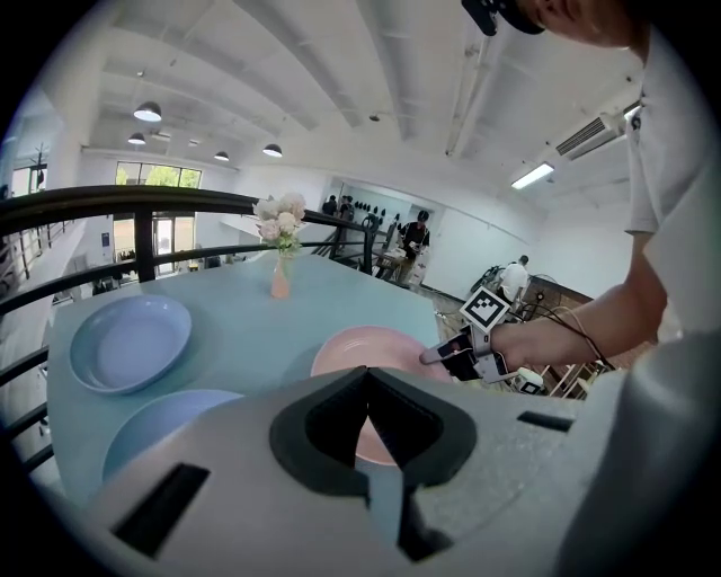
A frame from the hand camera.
> Is the spot at (x=501, y=196) more distant from the camera than 1000 millimeters? Reply YES or NO.
YES.
> Check whether the camera can see a pink plate. Reply YES or NO.
YES.
